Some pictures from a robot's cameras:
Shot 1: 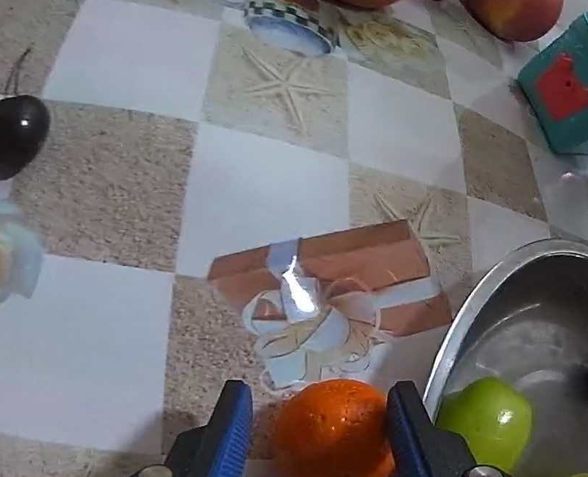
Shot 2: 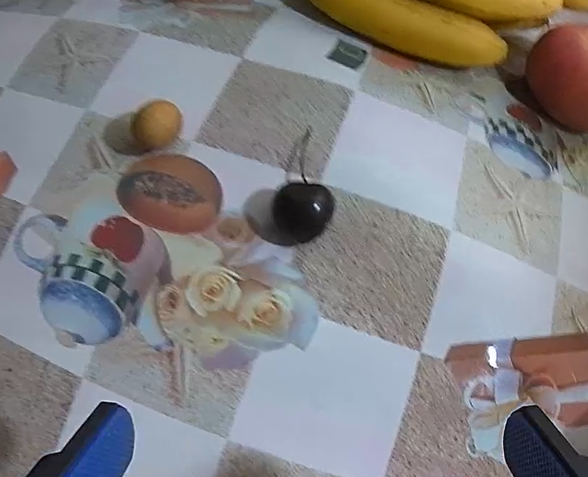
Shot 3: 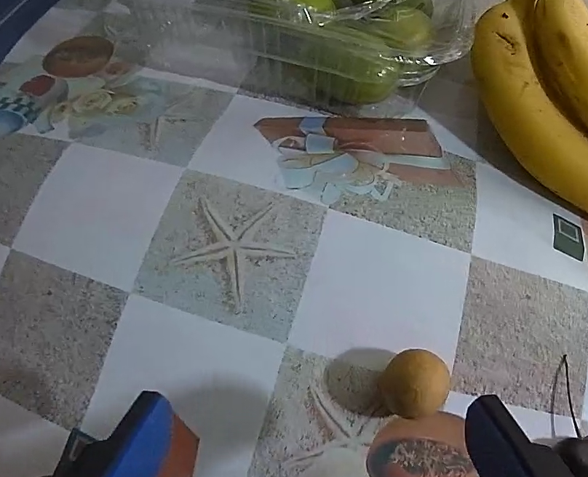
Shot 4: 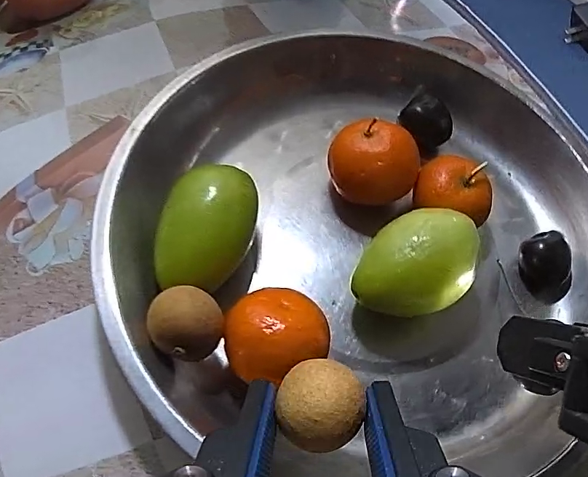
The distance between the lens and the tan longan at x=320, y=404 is 10.5 centimetres.
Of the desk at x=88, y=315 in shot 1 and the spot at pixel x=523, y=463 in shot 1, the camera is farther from the spot at pixel x=523, y=463 in shot 1.
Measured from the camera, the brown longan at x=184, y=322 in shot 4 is 13.7 centimetres away.
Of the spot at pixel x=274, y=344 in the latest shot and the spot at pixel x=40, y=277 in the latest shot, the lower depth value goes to the spot at pixel x=274, y=344 in the latest shot.
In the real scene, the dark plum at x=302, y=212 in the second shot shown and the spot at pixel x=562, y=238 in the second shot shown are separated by 14.8 centimetres, point to point.
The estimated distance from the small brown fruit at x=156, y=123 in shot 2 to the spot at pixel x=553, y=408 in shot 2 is 23.2 centimetres.
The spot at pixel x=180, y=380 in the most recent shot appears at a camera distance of 14.2 centimetres.
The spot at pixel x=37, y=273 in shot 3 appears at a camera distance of 17.4 centimetres.
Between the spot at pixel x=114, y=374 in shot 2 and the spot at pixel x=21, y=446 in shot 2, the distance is 5.7 centimetres.
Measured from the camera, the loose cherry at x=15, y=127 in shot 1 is 12.8 centimetres away.
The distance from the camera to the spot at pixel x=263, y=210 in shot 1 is 17.1 centimetres.
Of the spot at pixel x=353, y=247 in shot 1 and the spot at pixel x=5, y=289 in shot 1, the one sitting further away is the spot at pixel x=353, y=247 in shot 1.
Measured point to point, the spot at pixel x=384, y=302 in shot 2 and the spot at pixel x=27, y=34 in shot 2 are 27.9 centimetres apart.
